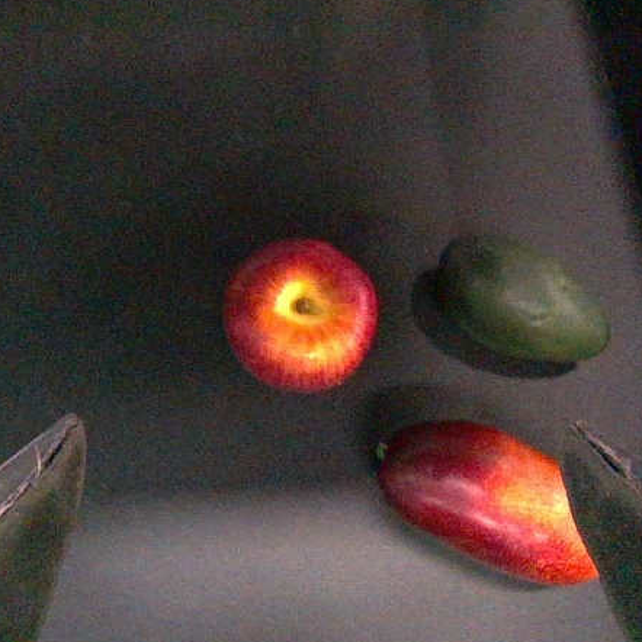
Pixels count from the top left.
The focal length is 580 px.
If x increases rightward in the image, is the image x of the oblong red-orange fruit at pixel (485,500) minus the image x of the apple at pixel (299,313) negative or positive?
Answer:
positive
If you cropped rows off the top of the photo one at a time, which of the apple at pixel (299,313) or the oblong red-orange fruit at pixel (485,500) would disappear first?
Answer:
the apple
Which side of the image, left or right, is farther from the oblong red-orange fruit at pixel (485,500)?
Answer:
left
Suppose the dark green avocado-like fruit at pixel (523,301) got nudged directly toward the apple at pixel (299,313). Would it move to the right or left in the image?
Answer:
left
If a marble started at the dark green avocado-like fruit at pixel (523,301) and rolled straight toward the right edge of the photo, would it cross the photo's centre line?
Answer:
no
